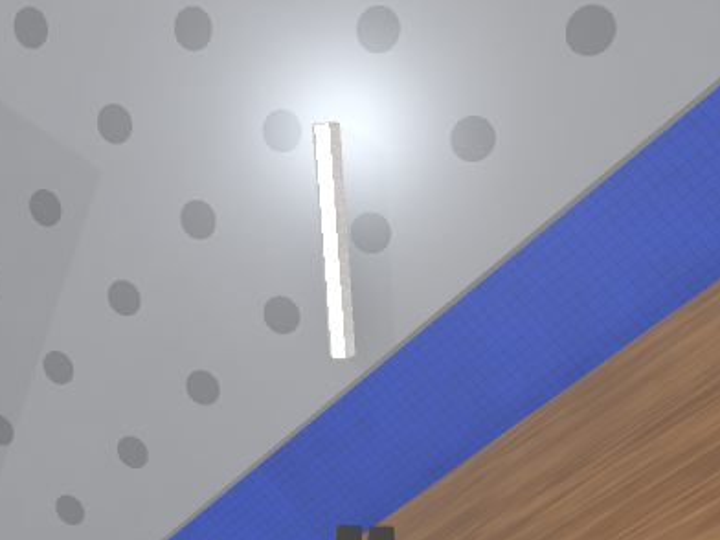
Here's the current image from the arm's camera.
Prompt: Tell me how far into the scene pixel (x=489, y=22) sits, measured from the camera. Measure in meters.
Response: Approximately 0.204 m.

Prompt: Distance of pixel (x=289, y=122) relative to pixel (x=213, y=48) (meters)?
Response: Approximately 0.035 m.

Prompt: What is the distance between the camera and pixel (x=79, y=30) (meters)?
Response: Approximately 0.242 m.

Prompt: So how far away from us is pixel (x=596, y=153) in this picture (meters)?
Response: Approximately 0.202 m.

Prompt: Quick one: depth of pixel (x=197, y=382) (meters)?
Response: Approximately 0.255 m.

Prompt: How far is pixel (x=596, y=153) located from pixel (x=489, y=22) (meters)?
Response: Approximately 0.050 m.

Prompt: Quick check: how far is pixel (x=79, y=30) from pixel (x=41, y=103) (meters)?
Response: Approximately 0.031 m.

